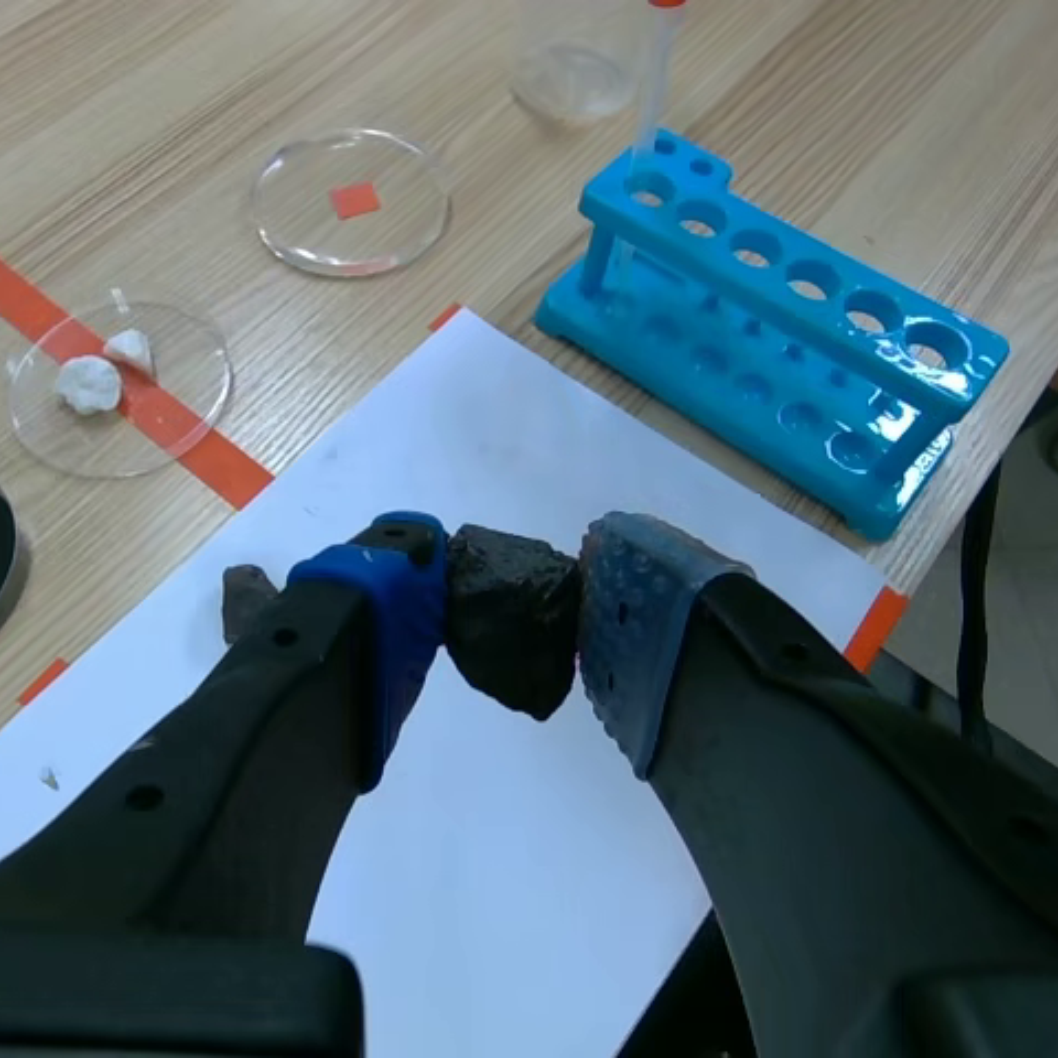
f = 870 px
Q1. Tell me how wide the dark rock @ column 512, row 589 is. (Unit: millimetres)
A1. 21 millimetres.

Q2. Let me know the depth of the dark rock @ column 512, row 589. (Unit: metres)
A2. 0.139 metres.

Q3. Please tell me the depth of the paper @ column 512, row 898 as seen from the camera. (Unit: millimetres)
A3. 267 millimetres.

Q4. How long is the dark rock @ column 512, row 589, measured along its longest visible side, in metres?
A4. 0.030 metres.

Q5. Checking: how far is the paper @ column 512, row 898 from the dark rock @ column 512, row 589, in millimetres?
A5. 164 millimetres.

